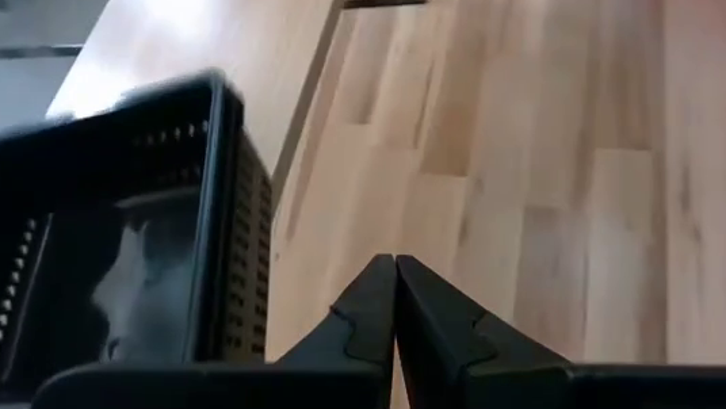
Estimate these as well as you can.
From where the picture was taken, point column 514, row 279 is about 30.4 centimeters away.
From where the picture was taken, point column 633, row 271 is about 28.2 centimeters away.
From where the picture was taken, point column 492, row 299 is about 30.3 centimeters away.
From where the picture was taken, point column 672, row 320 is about 26.5 centimeters away.
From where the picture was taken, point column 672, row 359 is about 25.8 centimeters away.
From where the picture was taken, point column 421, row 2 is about 42.6 centimeters away.
